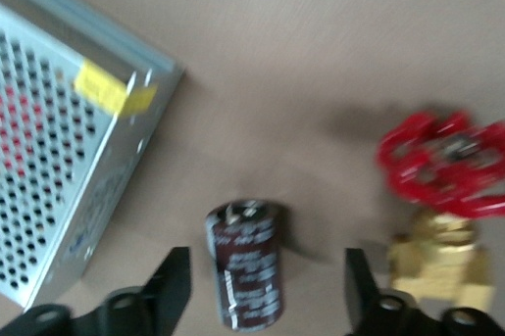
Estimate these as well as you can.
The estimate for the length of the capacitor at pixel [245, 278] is 0.052 m.
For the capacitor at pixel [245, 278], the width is 0.026 m.
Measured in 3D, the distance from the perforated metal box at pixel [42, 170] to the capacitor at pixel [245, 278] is 0.087 m.
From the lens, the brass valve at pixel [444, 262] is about 0.136 m away.
